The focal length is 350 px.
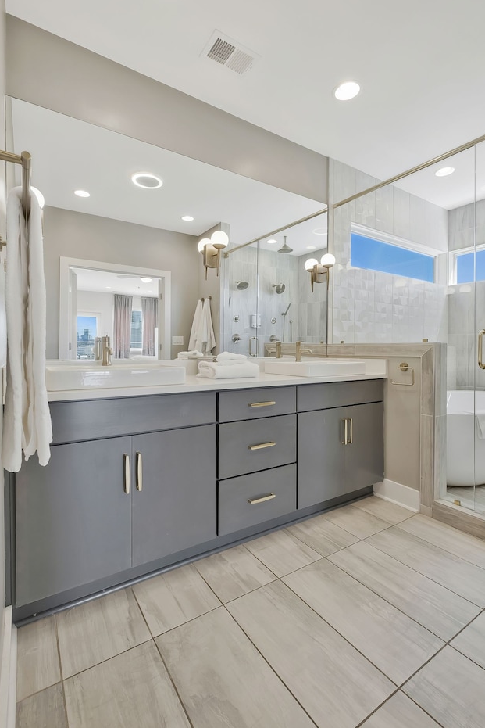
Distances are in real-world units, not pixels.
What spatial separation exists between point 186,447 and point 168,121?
1880 mm

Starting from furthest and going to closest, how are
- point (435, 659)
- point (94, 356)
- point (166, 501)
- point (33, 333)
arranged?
point (94, 356) > point (166, 501) > point (435, 659) > point (33, 333)

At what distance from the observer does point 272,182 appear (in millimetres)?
2502

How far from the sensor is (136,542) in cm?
141

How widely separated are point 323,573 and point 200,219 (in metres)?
2.03

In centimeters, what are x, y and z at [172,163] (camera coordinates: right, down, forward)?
(-42, -119, 204)

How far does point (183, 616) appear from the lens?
129cm

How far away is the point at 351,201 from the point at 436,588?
8.80 ft

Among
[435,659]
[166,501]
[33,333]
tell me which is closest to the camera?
[33,333]

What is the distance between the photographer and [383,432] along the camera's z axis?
235 centimetres

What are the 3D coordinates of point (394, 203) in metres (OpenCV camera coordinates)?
(1.30, -1.38, 2.96)

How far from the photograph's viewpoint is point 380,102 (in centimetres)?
219

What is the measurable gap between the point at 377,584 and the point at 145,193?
227cm

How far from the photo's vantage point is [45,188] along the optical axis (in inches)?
66.3

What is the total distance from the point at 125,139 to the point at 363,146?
180cm

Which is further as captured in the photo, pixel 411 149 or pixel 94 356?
pixel 411 149

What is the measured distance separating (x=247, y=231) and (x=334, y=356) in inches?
46.3

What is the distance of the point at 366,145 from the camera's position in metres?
2.62

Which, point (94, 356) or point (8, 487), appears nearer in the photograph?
point (8, 487)

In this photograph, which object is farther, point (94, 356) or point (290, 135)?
point (290, 135)

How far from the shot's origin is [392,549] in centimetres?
174

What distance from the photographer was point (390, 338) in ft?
9.68

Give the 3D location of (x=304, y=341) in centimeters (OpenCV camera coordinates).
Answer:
(50, -18, 278)
